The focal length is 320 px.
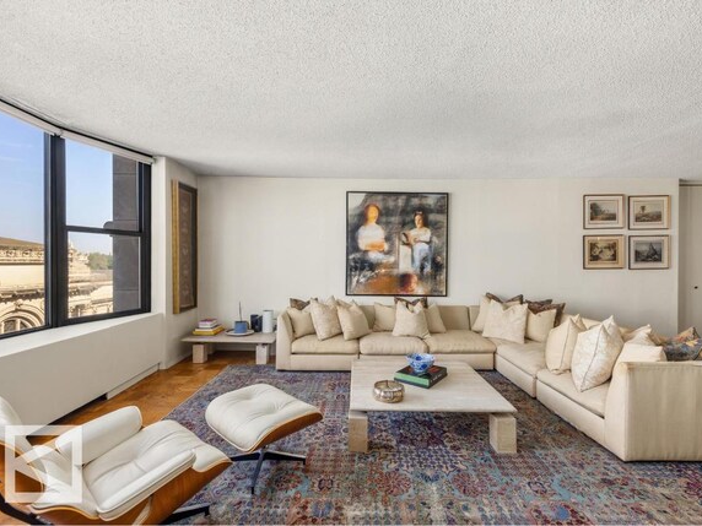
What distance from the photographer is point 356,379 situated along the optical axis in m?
2.71

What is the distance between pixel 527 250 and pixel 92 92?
5116 millimetres

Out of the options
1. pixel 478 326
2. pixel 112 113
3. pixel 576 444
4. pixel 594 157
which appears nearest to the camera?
pixel 576 444

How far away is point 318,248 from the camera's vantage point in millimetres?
4721

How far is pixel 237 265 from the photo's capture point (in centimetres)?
474

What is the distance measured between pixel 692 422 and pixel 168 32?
155 inches

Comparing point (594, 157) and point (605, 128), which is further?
point (594, 157)

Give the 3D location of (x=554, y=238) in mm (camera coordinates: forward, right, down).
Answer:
(4589, 3008, -362)

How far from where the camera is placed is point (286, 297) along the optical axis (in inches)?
187

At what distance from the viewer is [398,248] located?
463 centimetres

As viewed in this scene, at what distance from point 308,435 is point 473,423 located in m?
1.33

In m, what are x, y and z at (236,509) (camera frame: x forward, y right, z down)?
(1.74, -0.61, 1.32)

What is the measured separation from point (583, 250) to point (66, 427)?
6111 mm

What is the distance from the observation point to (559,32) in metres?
1.61

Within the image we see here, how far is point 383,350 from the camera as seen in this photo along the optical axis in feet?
12.3

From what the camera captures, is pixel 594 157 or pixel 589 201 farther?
pixel 589 201

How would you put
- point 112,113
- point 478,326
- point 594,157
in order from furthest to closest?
point 478,326, point 594,157, point 112,113

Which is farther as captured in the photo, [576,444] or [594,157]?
[594,157]

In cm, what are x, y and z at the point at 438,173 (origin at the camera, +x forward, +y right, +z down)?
(433, 121, -123)

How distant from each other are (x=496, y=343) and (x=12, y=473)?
394 cm

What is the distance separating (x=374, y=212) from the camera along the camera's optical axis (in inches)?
183

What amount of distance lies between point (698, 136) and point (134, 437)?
508 cm

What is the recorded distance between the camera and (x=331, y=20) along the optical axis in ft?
5.29
